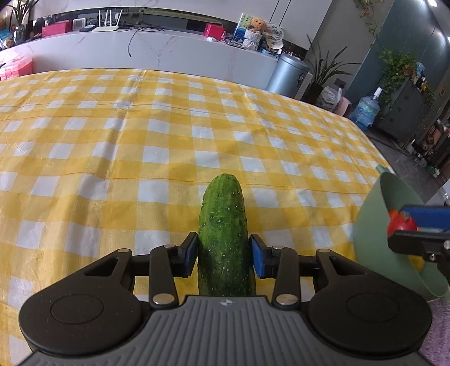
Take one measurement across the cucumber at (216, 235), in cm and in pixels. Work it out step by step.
Actual size ≈ 3.4 cm
Edge pixels: (198, 236), (247, 234)
Apparent size = √((247 − 198)² + (236 − 234)²) = 49 px
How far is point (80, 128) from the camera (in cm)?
22.1
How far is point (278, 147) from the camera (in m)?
0.319
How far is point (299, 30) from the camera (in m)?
1.441
